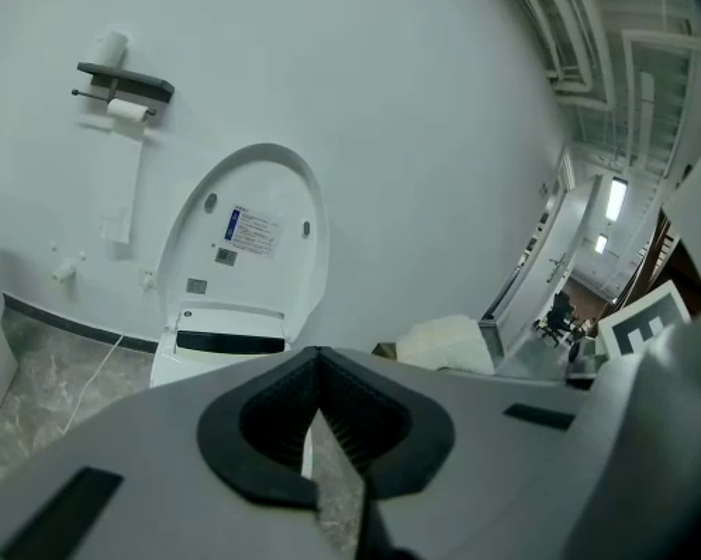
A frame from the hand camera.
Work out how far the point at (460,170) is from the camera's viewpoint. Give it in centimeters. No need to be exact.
The camera is 93 cm from the point at (460,170).
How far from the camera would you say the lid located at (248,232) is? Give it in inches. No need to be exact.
It's about 19 in away.
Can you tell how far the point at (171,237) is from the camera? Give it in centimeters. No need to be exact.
It's 33 cm away.
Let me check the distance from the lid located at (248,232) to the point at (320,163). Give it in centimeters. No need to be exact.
Somewhere around 34 cm.
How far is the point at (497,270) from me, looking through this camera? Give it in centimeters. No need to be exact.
172 cm or so.
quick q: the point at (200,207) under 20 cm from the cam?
No.
